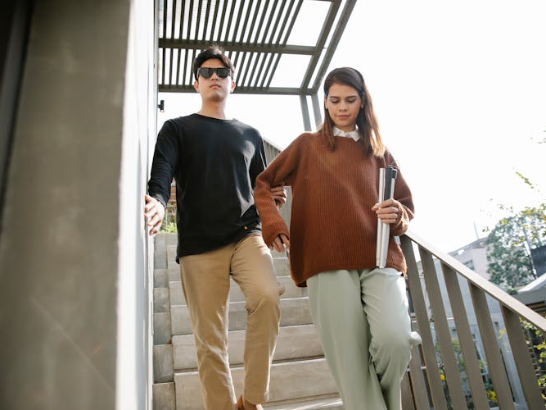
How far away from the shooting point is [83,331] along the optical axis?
0.56m

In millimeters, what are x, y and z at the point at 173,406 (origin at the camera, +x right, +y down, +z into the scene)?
(-493, 1001, 2035)

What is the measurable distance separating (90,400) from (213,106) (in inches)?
66.0

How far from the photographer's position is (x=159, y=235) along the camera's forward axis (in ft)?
11.4

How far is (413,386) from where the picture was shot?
5.91 ft

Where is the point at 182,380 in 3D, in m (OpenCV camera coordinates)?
(-0.45, 0.88, 2.05)

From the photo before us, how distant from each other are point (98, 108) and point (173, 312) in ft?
6.71

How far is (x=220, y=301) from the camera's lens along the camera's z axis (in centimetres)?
170

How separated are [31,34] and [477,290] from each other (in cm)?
158

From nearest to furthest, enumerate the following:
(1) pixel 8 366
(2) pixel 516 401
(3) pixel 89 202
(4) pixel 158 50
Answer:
(1) pixel 8 366 → (3) pixel 89 202 → (4) pixel 158 50 → (2) pixel 516 401

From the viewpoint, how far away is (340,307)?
4.55 ft

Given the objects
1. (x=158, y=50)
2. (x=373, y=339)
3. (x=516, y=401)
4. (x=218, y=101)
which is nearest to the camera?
(x=373, y=339)

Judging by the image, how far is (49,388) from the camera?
53 centimetres

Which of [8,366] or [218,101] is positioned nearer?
[8,366]

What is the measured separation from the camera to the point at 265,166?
80.4 inches

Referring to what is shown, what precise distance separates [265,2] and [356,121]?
2.72 metres

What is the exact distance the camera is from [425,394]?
1755 millimetres

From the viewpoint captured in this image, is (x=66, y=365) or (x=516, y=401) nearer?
(x=66, y=365)

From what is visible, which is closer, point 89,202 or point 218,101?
point 89,202

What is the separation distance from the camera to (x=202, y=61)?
2.07 m

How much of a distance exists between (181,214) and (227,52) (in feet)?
10.1

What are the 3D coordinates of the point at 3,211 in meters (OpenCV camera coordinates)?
(-0.39, 0.01, 0.59)

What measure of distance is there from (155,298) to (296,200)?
155 cm
